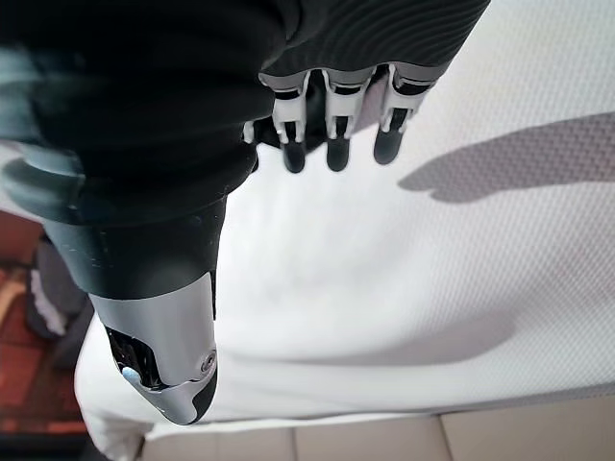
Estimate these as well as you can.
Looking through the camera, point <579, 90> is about 5.6 inches away.
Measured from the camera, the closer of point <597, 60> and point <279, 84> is point <279, 84>.
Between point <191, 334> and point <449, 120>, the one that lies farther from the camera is point <449, 120>.
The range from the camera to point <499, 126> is 6.4 inches.
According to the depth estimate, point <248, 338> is 11.9 inches from the camera.
